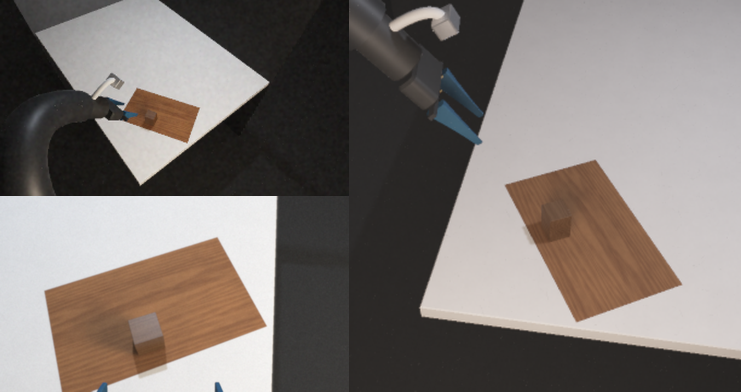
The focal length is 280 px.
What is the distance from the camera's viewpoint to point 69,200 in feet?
2.057

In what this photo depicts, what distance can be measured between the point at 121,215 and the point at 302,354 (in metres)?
0.904

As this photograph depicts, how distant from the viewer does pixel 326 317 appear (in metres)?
1.189

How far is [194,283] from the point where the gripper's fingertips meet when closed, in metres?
0.368

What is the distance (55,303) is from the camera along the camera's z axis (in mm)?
509

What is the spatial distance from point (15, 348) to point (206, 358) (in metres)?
0.318

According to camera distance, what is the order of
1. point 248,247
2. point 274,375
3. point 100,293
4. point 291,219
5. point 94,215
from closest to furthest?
point 100,293, point 248,247, point 94,215, point 274,375, point 291,219

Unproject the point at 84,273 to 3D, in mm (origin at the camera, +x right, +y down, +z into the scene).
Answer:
(-171, -38, 537)

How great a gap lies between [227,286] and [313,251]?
102.0 centimetres

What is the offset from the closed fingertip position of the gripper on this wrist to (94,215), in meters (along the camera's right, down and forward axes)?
(-0.164, -0.223, 0.439)

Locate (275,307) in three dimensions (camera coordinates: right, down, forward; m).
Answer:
(0.434, 0.060, 1.214)

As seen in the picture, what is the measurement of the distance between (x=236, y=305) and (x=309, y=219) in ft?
3.841

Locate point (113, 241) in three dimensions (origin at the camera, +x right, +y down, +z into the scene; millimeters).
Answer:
(-123, -108, 572)

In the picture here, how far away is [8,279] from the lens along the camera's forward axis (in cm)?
53.5

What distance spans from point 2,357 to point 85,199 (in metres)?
0.364

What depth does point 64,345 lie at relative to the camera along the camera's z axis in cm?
47.3

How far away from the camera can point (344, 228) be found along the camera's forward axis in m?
1.407

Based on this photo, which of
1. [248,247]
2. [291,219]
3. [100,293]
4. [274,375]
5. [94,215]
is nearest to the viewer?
[100,293]

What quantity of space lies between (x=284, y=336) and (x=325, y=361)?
17.3cm

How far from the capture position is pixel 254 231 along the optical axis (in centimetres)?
57.8

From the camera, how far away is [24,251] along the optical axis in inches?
22.21

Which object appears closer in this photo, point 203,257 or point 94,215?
point 203,257

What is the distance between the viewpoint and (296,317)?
46.96 inches

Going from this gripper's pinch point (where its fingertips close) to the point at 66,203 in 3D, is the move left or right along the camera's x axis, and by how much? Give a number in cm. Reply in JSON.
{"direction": "left", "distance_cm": 23.0}

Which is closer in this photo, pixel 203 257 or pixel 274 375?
pixel 203 257

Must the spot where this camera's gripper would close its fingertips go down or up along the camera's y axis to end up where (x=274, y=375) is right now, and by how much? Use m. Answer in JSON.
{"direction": "down", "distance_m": 0.255}

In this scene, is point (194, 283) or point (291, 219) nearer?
point (194, 283)
